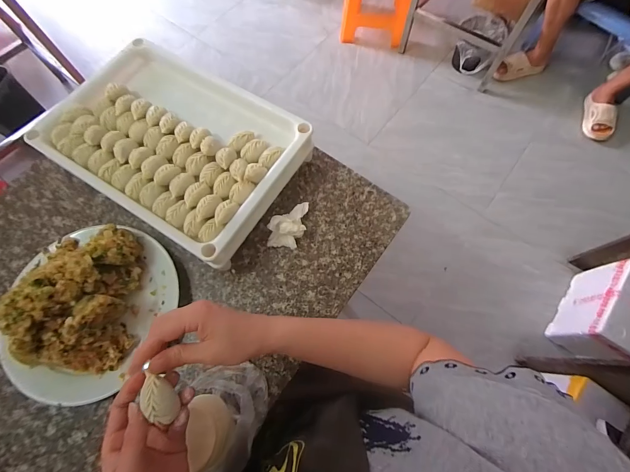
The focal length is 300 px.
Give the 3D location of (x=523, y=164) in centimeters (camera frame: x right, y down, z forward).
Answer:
(94.5, -32.4, 137.0)

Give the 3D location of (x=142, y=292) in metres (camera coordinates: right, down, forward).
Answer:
(-0.262, 0.086, 0.461)

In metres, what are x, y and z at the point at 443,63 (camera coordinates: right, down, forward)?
(0.685, -0.919, 1.616)

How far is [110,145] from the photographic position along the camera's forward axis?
473 millimetres

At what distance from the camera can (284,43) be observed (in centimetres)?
170.2

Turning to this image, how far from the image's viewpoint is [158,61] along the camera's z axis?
54.0cm

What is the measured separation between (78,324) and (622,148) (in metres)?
2.047

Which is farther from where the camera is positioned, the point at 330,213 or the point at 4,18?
the point at 4,18

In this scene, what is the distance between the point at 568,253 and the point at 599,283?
198mm

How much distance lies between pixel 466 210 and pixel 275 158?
3.561ft

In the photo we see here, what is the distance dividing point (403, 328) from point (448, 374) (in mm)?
76

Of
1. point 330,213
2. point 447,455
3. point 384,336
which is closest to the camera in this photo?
point 447,455

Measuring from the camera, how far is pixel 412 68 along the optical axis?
5.173 feet

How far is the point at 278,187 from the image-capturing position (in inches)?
18.77

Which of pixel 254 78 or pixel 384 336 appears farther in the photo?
pixel 254 78

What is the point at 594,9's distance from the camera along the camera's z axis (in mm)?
1278

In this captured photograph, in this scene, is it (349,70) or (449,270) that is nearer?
(449,270)

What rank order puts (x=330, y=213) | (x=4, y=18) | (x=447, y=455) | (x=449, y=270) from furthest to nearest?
(x=4, y=18) > (x=449, y=270) > (x=330, y=213) > (x=447, y=455)

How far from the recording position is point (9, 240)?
1.649ft

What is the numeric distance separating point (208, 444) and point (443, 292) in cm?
105.0

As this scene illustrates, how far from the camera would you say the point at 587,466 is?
0.545ft

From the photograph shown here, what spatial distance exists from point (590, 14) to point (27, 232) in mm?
2071

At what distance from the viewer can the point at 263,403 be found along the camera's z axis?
402 mm
